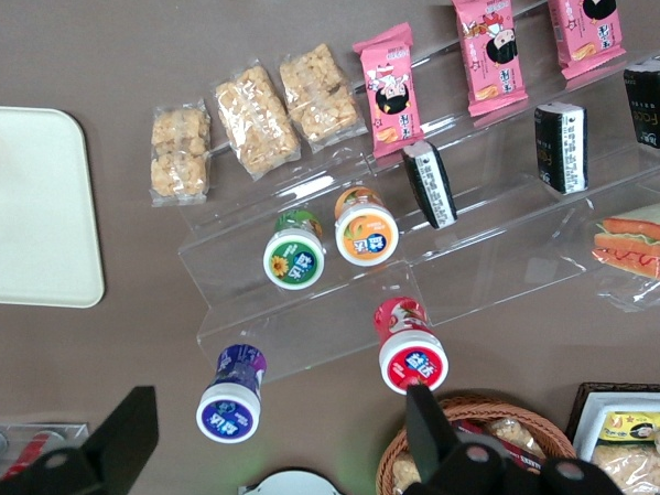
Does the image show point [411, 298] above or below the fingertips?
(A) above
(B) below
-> (A)
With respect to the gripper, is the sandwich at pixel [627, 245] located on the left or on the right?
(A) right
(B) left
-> (A)
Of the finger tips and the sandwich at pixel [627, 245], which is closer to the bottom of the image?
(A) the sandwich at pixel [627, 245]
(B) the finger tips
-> (B)
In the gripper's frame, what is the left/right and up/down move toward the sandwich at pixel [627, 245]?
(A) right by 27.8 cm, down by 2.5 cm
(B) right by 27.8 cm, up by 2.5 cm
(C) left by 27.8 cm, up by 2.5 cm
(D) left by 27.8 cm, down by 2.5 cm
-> (B)
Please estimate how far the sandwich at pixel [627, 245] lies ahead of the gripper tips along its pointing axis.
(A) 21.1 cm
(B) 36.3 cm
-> (A)
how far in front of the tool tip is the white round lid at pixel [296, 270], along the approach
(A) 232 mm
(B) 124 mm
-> (A)
